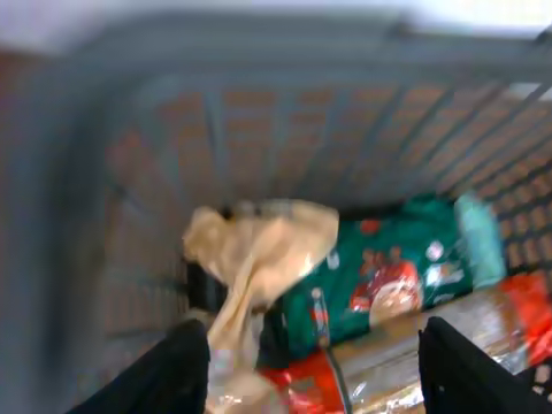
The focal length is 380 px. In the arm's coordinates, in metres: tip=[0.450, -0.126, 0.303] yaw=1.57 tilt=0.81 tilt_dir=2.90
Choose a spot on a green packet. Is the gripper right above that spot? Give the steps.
Green packet: pixel (392, 270)
Where the gripper would land: (256, 334)
Offset right in the picture ~ 0.113 m
Offset up in the picture ~ 0.054 m
Picture right, in the arm's axes = (cos(yaw), sin(yaw)) = (cos(1.57), sin(1.57)) = (0.001, 1.000)
Picture up, in the arm's axes = (-sin(yaw), cos(yaw)) = (-1.000, 0.001)
Move = offset right * picture right + offset up * picture up = 0.113 * (0.001, 1.000) + 0.054 * (-1.000, 0.001) = (-0.054, 0.113) m
New position = tip + move = (0.450, -0.126) + (-0.054, 0.113) = (0.396, -0.013) m
Length of the move = sqrt((-0.054)**2 + 0.113**2) = 0.125 m
Lined up (within 0.02 m)? 0.125 >= 0.02, so no
